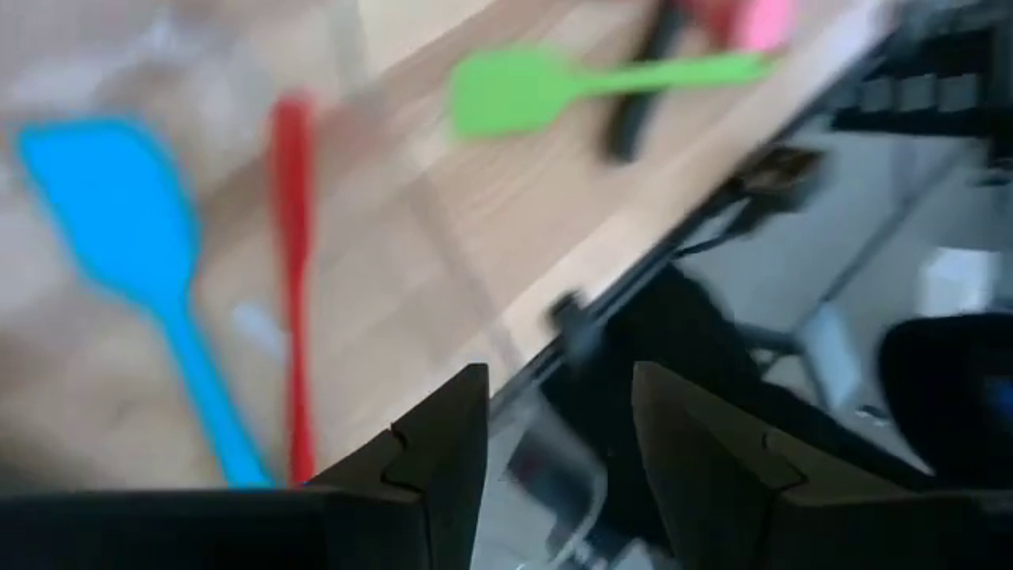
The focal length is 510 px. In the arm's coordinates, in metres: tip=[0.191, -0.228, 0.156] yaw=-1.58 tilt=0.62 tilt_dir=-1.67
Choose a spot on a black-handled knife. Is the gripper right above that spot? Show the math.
Black-handled knife: at (635, 108)
Spot straight below the gripper: (329, 221)
Offset right in the image: about 0.173 m
Offset up in the image: about 0.042 m
Image right, in the arm's axes = (cos(yaw), sin(yaw)) = (cos(-1.58), sin(-1.58)) = (-0.009, -1.000)
Image up, in the arm's axes = (-sin(yaw), cos(yaw)) = (1.000, -0.009)
Move = offset right * image right + offset up * image up = 0.173 * (-0.009, -1.000) + 0.042 * (1.000, -0.009) = (0.040, -0.173) m
New position = tip + move = (0.191, -0.228) + (0.040, -0.173) = (0.231, -0.401) m
Length of the move = sqrt(0.040^2 + (-0.173)^2) = 0.178 m
Lined up (within 0.02 m)? 0.178 >= 0.02, so no
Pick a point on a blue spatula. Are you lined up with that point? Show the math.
Blue spatula: at (100, 168)
Spot straight below the gripper: (329, 221)
Offset right in the image: about -0.074 m
Offset up in the image: about 0.032 m
Image right, in the arm's axes = (cos(yaw), sin(yaw)) = (cos(-1.58), sin(-1.58)) = (-0.009, -1.000)
Image up, in the arm's axes = (-sin(yaw), cos(yaw)) = (1.000, -0.009)
Move = offset right * image right + offset up * image up = -0.074 * (-0.009, -1.000) + 0.032 * (1.000, -0.009) = (0.033, 0.074) m
New position = tip + move = (0.191, -0.228) + (0.033, 0.074) = (0.224, -0.154) m
Length of the move = sqrt(0.033^2 + 0.074^2) = 0.081 m
Lined up (within 0.02 m)? 0.081 >= 0.02, so no
